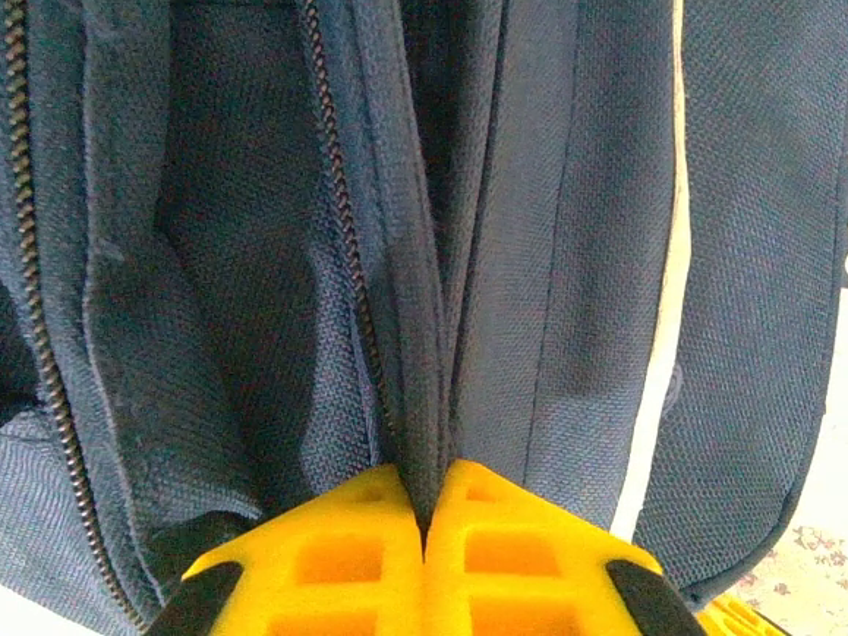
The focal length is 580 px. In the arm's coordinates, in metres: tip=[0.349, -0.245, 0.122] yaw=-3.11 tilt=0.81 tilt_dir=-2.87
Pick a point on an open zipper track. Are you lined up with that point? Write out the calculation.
Open zipper track: at (343, 211)
Spot straight below the gripper: (372, 472)
Gap right in the picture ≈ -0.006 m
Gap up in the picture ≈ 0.047 m
Picture right, in the arm's axes = (cos(yaw), sin(yaw)) = (cos(-3.11), sin(-3.11)) = (-1.000, -0.032)
Picture up, in the arm's axes = (-sin(yaw), cos(yaw)) = (0.032, -1.000)
Move = gap right · picture right + gap up · picture up = -0.006 · (-1.000, -0.032) + 0.047 · (0.032, -1.000) = (0.008, -0.047) m
Target = tip + move = (0.349, -0.245) + (0.008, -0.047) = (0.357, -0.292) m
Distance to move = √(0.008² + (-0.047)²) = 0.048 m
Lined up (within 0.02 m)? 0.048 ≥ 0.02, so no
